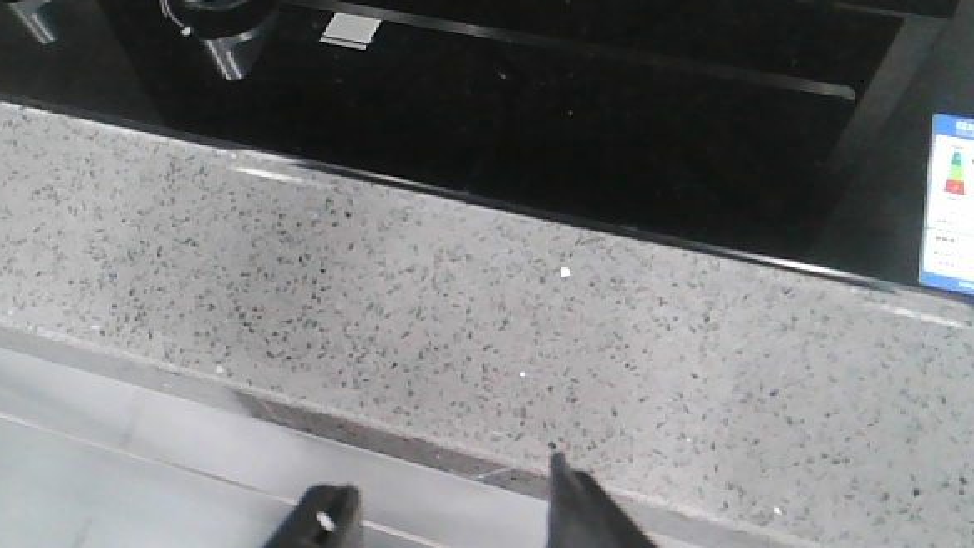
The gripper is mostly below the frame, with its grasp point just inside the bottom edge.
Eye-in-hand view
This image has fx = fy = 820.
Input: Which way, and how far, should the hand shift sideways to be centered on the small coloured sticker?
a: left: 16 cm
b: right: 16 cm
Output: b: right: 16 cm
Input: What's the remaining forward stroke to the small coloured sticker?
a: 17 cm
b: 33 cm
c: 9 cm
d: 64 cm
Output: a: 17 cm
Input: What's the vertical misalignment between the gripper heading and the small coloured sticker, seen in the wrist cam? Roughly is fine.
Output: Up: 1 cm
